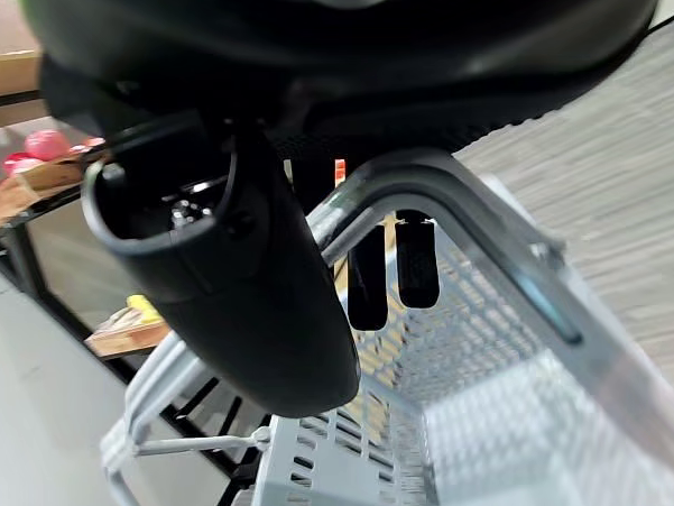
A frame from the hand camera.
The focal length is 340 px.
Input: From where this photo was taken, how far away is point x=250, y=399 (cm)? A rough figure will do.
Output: 8
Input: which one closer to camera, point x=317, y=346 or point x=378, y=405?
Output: point x=317, y=346
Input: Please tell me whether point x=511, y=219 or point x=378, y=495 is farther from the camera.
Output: point x=378, y=495
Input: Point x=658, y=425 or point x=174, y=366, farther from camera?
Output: point x=174, y=366
